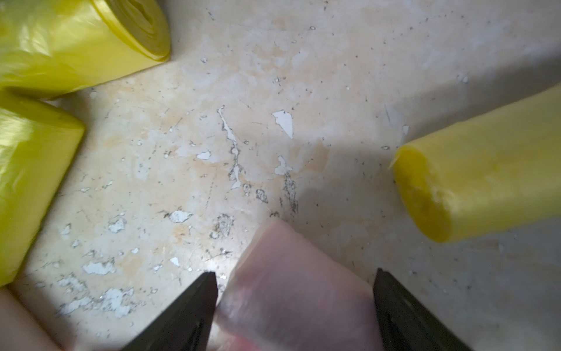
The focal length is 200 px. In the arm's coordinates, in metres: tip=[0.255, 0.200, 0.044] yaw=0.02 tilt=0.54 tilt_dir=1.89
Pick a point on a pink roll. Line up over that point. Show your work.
Pink roll: at (297, 288)
Going straight down, the gripper lands at: (290, 282)
Gap right in the picture ≈ 0.005 m
Gap up in the picture ≈ 0.002 m
Picture right, in the arm's axes = (cos(yaw), sin(yaw)) = (cos(0.02), sin(0.02)) = (1.000, 0.020)
Picture up, in the arm's axes = (-sin(yaw), cos(yaw)) = (-0.020, 1.000)
Move = gap right × picture right + gap up × picture up = 0.005 × (1.000, 0.020) + 0.002 × (-0.020, 1.000) = (0.005, 0.002) m
New position = tip + move = (0.255, 0.200) + (0.005, 0.002) = (0.260, 0.202) m
Distance to move = √(0.005² + 0.002²) = 0.005 m
Lined up before the move (within 0.02 m)? 0.005 < 0.02, so yes
